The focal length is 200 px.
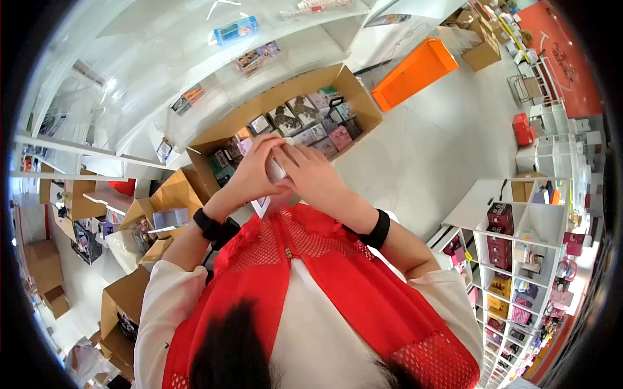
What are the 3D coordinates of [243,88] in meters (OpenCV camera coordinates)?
(-0.329, -0.497, 0.805)

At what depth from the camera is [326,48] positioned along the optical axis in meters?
0.855

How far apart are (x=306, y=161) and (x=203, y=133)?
64.9cm

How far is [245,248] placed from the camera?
0.359 metres

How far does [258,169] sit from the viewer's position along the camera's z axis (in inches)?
12.66

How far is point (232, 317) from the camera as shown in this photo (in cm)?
16.8

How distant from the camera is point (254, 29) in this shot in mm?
448

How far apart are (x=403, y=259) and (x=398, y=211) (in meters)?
1.249

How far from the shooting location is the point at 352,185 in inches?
56.23

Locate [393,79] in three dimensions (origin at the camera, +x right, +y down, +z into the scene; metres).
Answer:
(0.554, -0.797, 1.138)

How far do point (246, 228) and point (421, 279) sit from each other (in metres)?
0.351

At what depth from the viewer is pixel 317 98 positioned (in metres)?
0.979

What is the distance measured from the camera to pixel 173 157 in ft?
2.464

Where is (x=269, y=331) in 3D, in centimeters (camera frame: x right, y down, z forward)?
(-4.4, 13.8, 16.1)

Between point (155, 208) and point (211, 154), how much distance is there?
18.99 inches

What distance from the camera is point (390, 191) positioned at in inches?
57.82
